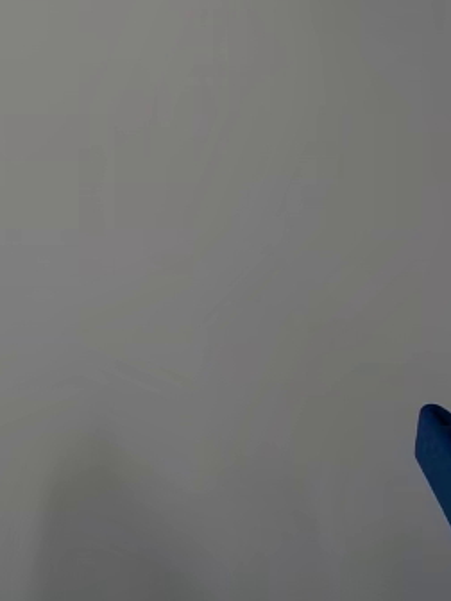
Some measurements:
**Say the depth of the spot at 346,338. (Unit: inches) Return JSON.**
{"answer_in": 7.7}

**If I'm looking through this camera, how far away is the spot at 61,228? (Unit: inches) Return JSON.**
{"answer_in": 9.2}

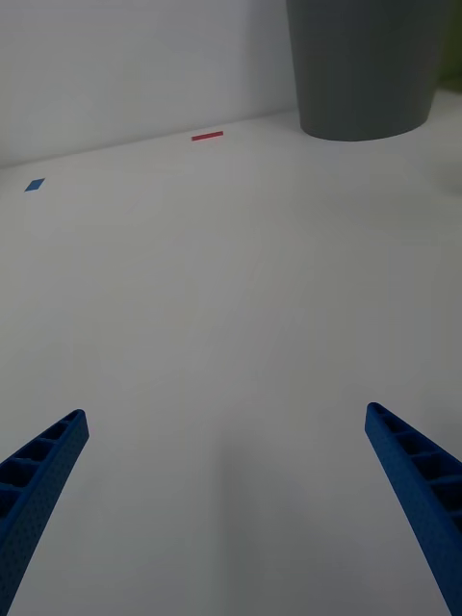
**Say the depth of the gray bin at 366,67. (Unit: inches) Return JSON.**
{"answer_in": 15.1}

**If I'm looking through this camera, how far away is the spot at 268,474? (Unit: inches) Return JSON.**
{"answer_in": 6.9}

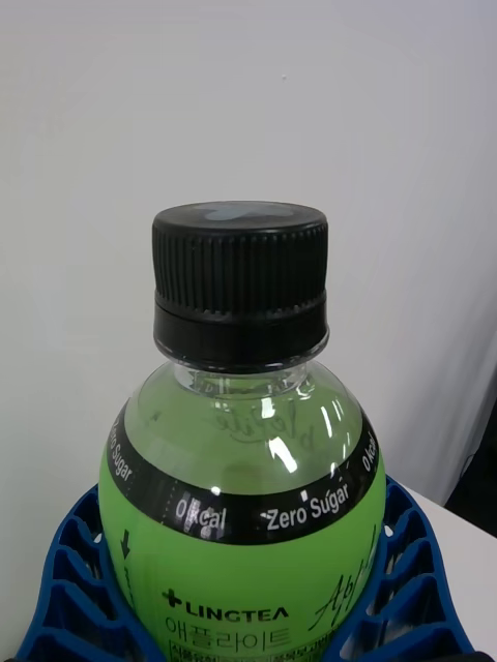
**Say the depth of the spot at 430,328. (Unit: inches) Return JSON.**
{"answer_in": 24.2}

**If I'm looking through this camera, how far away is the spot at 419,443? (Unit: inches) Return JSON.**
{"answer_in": 30.4}

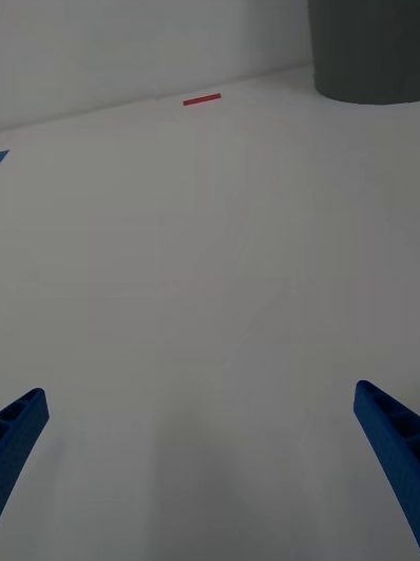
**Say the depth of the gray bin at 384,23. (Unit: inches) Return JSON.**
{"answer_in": 13.7}

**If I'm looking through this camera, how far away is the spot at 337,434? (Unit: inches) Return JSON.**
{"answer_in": 6.3}

